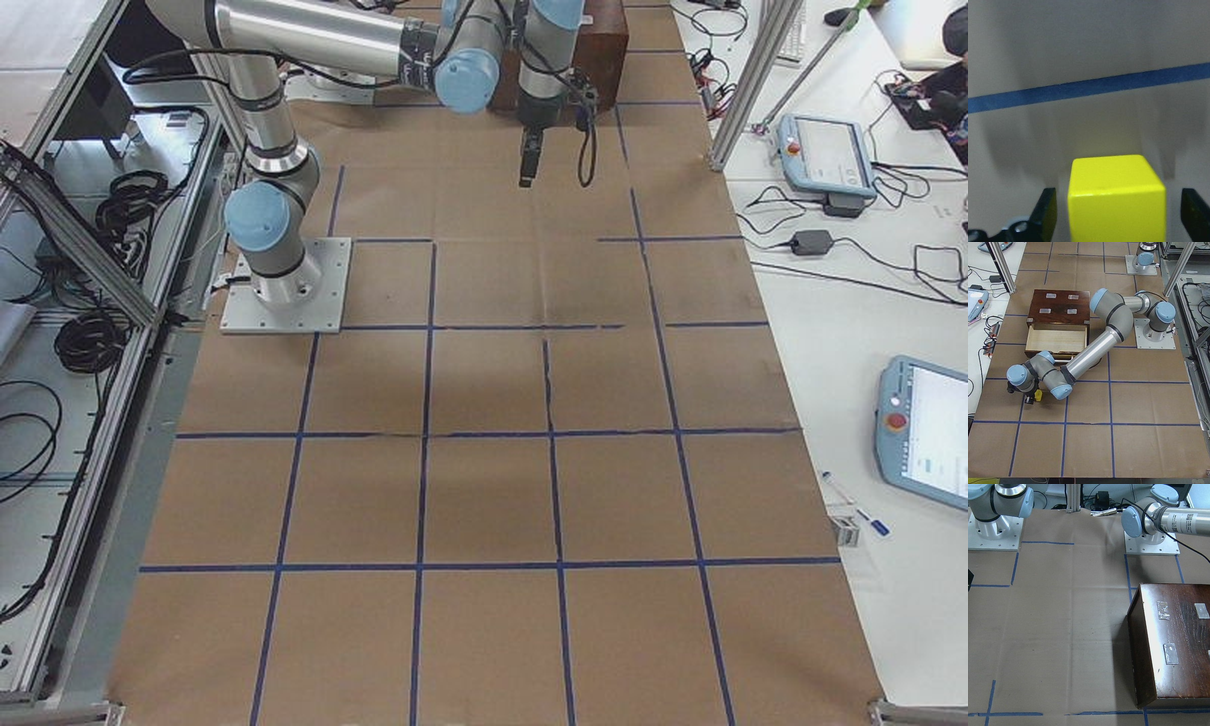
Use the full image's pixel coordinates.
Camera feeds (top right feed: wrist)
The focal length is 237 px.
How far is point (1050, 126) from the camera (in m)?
0.17
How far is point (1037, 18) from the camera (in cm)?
15.1
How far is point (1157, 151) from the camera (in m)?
0.17
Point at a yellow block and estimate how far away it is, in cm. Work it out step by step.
Location: (1117, 196)
Edge pixels: (1068, 198), (1166, 198)
Span in pixels = 1166 - 1068 = 98 px
Actual span ≈ 5.0 cm
Depth = focal length × actual span / span in pixels = 237 × 5.0 / 98 = 12.1 cm
